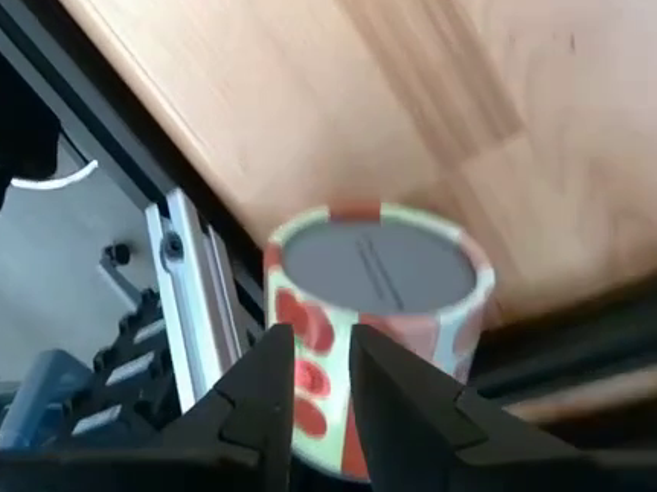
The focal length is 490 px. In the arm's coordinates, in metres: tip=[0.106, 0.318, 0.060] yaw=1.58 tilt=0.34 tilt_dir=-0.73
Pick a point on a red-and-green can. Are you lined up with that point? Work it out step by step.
Red-and-green can: pixel (381, 313)
Spot straight below the gripper: (342, 274)
Offset right in the image: about 0.011 m
Offset up in the image: about 0.000 m
Image right, in the arm's axes = (cos(yaw), sin(yaw)) = (cos(1.58), sin(1.58)) = (-0.009, 1.000)
Image up, in the arm's axes = (-sin(yaw), cos(yaw)) = (-1.000, -0.009)
Move = offset right * image right + offset up * image up = 0.011 * (-0.009, 1.000) + 0.000 * (-1.000, -0.009) = (0.000, 0.011) m
Goal = tip + move = (0.106, 0.318) + (0.000, 0.011) = (0.106, 0.329) m
Distance to move = sqrt(0.000^2 + 0.011^2) = 0.011 m
Lined up (within 0.02 m)? 0.011 < 0.02, so yes
